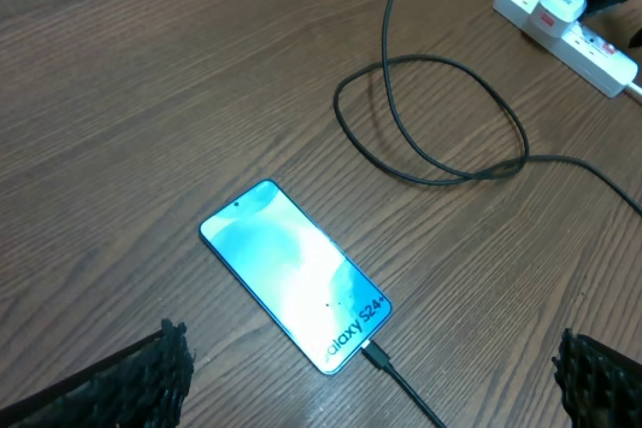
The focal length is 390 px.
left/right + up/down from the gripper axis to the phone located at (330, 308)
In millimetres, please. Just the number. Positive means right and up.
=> -37, -129
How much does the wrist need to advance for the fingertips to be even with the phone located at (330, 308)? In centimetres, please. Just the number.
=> 17.0
